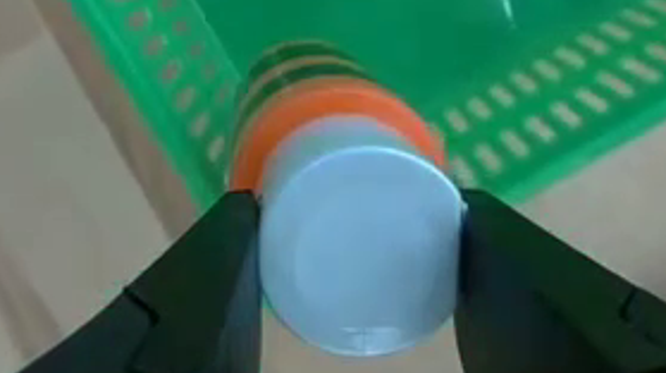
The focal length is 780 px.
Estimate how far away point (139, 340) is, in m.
0.066
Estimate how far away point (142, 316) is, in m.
0.070
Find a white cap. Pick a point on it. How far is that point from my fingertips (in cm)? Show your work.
Where the fingertips would meet: at (369, 238), depth: about 10.9 cm
White cap: at (361, 211), depth: about 9.3 cm
Ahead = object depth - fingertip depth = 9.3 - 10.9 = -1.6 cm
Right of the fingertips: about -0.2 cm
Down from the fingertips: about -0.6 cm
Distance = sqrt(ahead^2 + right^2 + down^2) = sqrt((-1.6)^2 + (-0.2)^2 + (-0.6)^2) = 1.7 cm
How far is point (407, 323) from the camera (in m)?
0.096
